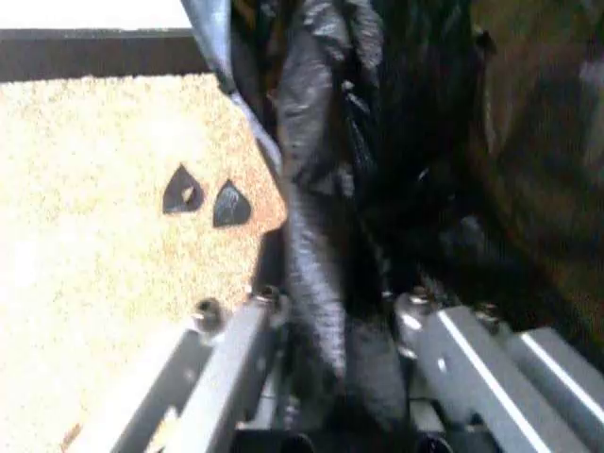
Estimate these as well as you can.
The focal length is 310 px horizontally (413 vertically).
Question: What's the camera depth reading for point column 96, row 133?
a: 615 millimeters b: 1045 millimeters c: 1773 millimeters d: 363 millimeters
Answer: d: 363 millimeters

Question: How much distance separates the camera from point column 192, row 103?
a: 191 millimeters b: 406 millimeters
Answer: b: 406 millimeters

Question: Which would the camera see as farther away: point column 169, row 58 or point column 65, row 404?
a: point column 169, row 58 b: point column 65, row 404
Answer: a: point column 169, row 58

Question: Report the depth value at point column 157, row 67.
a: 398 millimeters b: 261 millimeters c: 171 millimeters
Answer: a: 398 millimeters

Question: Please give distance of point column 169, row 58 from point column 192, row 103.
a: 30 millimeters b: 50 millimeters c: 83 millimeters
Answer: b: 50 millimeters

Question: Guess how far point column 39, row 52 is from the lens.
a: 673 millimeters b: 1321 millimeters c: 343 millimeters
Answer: c: 343 millimeters

